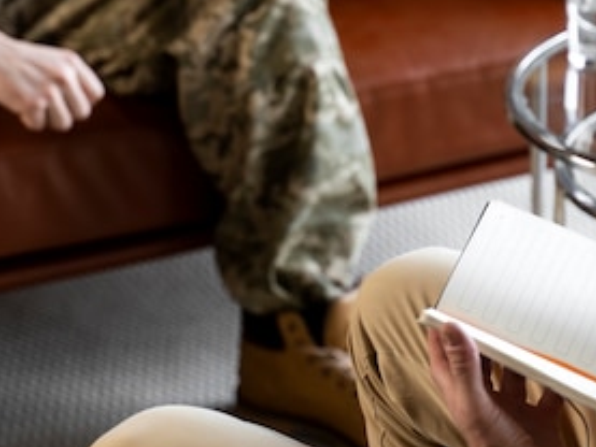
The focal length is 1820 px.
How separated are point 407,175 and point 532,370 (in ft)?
3.44

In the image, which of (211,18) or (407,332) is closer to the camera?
(407,332)

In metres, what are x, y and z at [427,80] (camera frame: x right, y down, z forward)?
(0.17, -0.18, 2.34)

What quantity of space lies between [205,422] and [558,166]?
37.5 inches

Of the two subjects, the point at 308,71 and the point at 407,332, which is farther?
the point at 308,71

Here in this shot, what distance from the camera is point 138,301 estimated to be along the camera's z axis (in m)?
2.59

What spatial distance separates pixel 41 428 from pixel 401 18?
72cm

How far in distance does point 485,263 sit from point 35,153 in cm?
87

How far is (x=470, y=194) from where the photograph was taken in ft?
9.34

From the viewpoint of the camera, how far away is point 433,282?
155 centimetres

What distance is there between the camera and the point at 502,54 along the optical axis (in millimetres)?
2380

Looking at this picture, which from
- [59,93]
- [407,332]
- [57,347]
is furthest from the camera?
[57,347]

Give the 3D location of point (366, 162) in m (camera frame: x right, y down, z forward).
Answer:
(0.08, -0.08, 2.23)

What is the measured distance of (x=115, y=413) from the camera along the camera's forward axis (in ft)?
7.65

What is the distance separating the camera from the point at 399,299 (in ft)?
5.08

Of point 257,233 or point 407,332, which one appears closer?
point 407,332

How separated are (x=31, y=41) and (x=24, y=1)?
0.05m

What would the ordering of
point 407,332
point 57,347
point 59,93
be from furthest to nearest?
point 57,347
point 59,93
point 407,332

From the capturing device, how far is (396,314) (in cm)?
154

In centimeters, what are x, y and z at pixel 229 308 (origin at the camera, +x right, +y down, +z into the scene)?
(-10, 12, 257)

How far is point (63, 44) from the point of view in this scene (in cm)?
233

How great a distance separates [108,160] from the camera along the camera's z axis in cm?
222

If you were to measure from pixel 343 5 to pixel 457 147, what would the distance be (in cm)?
27
